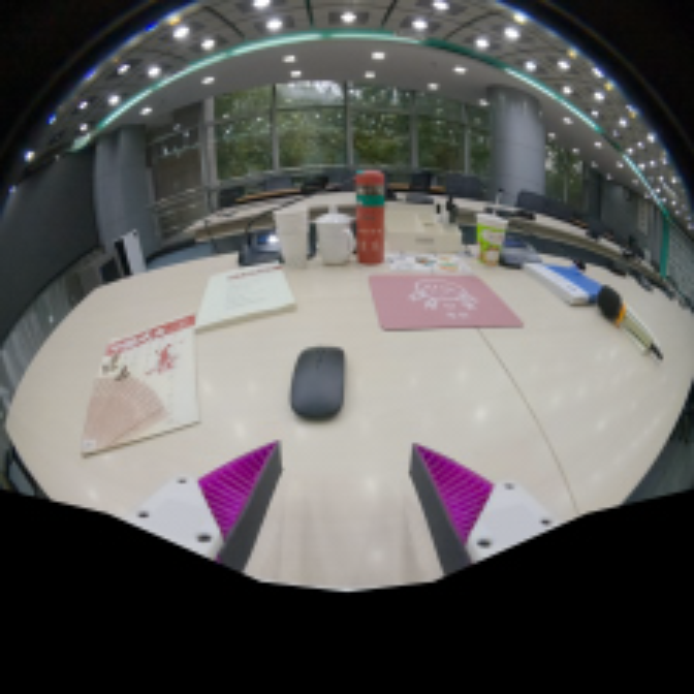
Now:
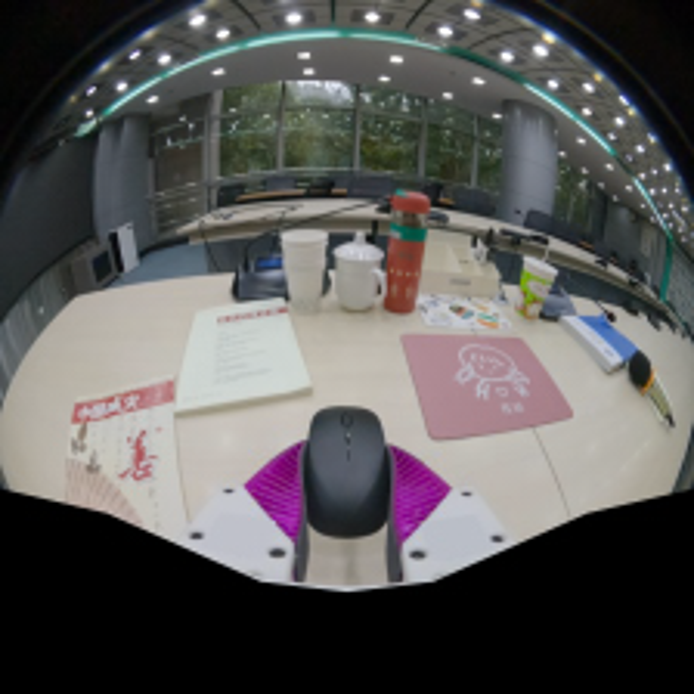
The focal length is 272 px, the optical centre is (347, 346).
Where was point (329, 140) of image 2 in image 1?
[325, 138]
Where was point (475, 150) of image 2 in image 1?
[466, 137]
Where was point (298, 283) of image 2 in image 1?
[288, 246]
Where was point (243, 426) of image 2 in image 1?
[245, 330]
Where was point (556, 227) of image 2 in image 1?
[550, 207]
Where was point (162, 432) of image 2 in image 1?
[184, 342]
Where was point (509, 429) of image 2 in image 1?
[452, 326]
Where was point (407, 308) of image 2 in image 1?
[376, 259]
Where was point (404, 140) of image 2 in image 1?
[398, 134]
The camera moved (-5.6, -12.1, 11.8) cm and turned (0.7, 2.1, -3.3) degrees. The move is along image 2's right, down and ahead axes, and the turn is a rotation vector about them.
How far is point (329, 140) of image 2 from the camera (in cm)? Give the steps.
In image 1: (325, 138)
Lens distortion: too large to triangulate
Depth by eye: about 384.3 cm
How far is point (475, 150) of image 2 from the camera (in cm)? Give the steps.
In image 1: (466, 137)
Lens distortion: too large to triangulate
Depth by eye: about 404.8 cm
